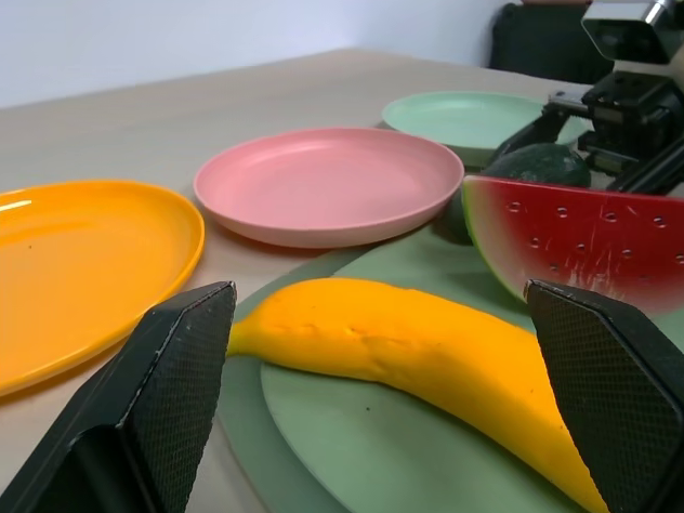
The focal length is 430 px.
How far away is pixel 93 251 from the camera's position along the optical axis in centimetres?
26.8

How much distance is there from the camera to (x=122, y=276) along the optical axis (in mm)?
242

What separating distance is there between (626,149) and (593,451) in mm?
245

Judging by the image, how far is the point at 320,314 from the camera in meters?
0.167

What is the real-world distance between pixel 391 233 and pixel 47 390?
188 mm

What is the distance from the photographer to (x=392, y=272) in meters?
0.240

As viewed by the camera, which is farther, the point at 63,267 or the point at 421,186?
the point at 421,186

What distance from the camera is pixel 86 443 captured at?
55 millimetres

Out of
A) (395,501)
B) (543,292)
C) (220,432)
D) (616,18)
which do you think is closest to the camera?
(543,292)

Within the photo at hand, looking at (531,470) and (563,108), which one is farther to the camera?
(563,108)

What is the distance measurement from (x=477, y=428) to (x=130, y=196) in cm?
27.5

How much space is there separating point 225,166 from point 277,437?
25.5 cm

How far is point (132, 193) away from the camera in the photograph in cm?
30.4

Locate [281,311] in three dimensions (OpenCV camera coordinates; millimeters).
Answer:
(-24, 22, 171)

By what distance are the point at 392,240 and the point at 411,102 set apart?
300mm

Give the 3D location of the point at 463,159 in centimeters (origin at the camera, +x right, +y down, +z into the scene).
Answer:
(10.5, -8.4, 36.8)

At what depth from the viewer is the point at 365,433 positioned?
15.3 centimetres

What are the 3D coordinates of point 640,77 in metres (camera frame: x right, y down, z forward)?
(0.174, -0.105, 0.246)

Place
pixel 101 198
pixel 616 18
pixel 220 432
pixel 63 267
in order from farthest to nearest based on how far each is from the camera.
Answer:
pixel 101 198, pixel 63 267, pixel 616 18, pixel 220 432

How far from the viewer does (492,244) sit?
0.680ft

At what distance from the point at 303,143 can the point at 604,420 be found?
364 mm

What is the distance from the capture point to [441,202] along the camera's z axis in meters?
0.267
